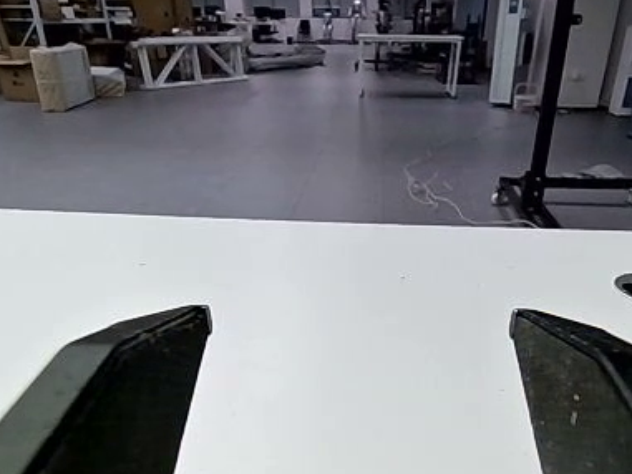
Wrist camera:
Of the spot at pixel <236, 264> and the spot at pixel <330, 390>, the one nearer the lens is the spot at pixel <330, 390>.
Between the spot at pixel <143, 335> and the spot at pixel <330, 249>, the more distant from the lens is the spot at pixel <330, 249>.
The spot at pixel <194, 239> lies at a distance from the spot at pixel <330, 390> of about 261 millimetres.
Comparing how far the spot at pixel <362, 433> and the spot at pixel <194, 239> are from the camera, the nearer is the spot at pixel <362, 433>.
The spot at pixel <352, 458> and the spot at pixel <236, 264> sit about 243 millimetres from each other.
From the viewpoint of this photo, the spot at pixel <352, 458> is 240 millimetres away.
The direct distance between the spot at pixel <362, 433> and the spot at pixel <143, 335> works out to 205 millimetres.
